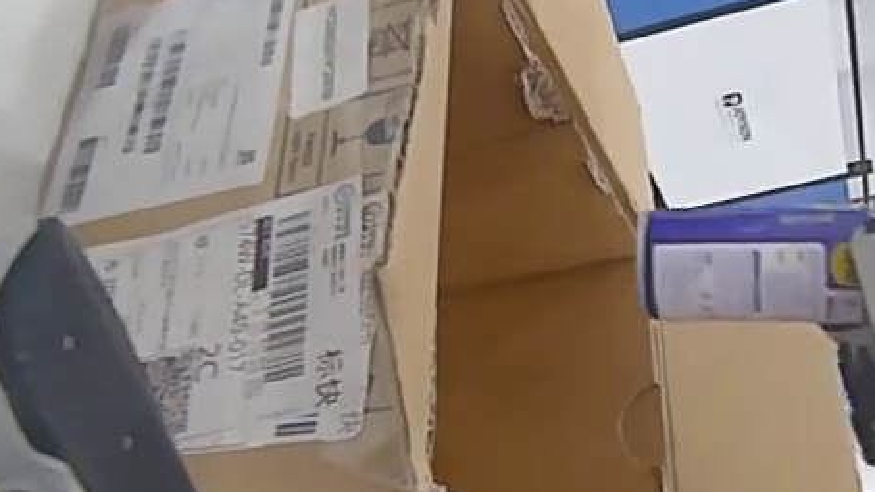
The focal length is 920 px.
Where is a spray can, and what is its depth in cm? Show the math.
Location: (704, 260)
Edge pixels: (641, 269), (852, 269)
Size in the image = 852 - 641 = 211 px
Physical size ≈ 7.6 cm
Depth = focal length × physical size / size in the image = 920 × 7.6 / 211 = 33.1 cm
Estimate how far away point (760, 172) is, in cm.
431.7
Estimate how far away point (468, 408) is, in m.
0.60
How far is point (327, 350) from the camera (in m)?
0.26
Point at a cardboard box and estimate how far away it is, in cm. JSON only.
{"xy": [352, 160], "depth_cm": 28.6}
